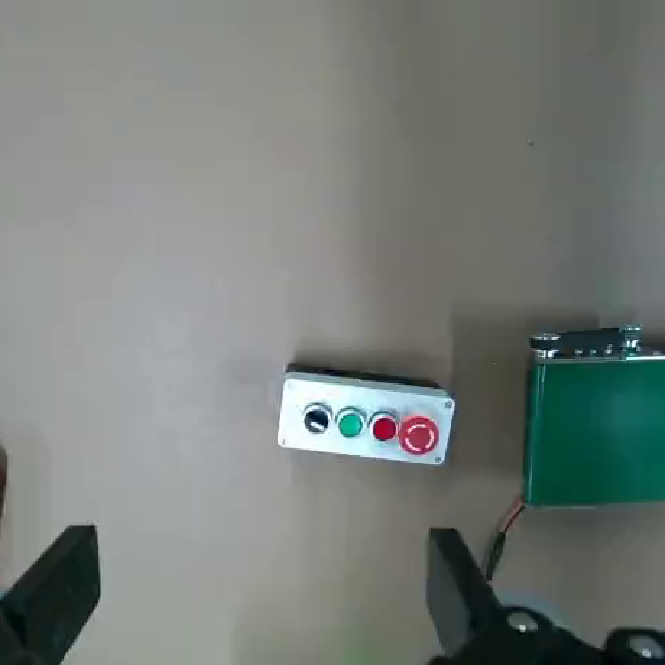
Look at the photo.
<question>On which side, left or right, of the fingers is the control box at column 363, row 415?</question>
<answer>right</answer>
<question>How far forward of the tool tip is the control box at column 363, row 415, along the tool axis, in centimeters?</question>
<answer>39</answer>
